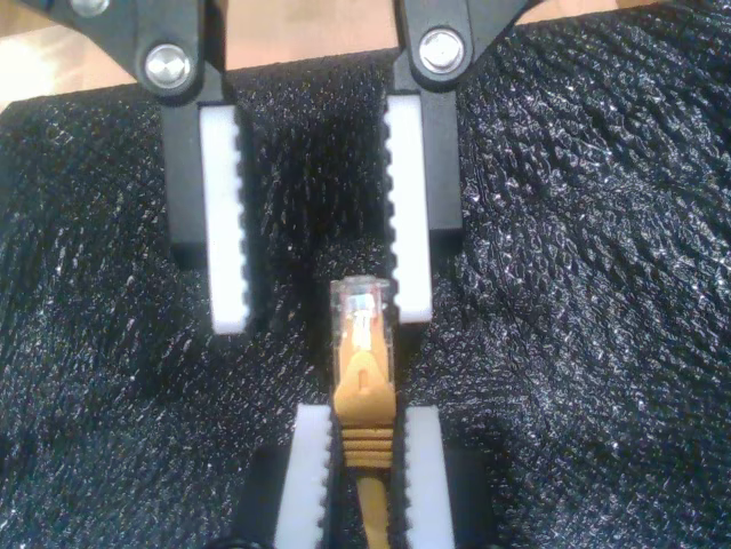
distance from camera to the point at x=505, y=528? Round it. 33 centimeters
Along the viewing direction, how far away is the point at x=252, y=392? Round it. 36 centimeters
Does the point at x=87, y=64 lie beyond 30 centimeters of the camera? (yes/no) yes
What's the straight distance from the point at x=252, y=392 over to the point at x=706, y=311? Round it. 23 centimeters
